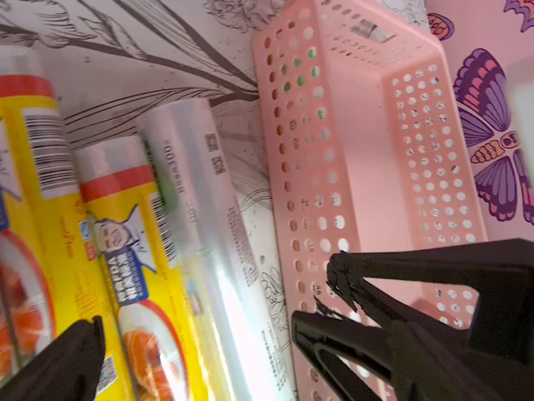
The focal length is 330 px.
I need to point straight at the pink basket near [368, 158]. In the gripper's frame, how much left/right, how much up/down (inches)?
The gripper should go 6 in right and 4 in down.
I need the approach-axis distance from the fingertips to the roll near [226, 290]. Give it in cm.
About 7 cm along the axis.
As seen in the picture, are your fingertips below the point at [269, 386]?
Nope.
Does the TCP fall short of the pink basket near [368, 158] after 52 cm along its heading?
Nope
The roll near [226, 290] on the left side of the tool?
Yep
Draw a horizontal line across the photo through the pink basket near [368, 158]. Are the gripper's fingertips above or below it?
The gripper's fingertips appear below the pink basket near [368, 158] in the photo.
